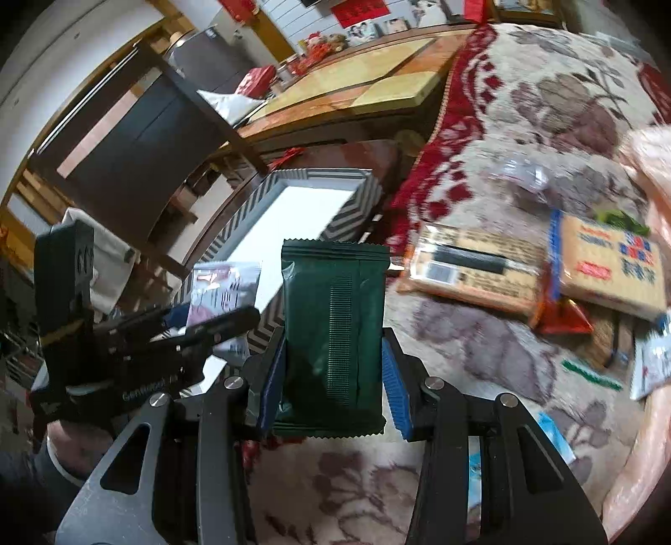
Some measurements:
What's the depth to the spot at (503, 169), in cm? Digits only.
18.2
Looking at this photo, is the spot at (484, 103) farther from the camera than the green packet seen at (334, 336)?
yes
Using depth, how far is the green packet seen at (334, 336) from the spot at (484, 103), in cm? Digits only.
39.9
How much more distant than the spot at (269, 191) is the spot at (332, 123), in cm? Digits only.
16.9
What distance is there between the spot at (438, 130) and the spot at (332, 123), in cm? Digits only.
34.1
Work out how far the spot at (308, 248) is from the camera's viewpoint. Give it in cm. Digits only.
11.9
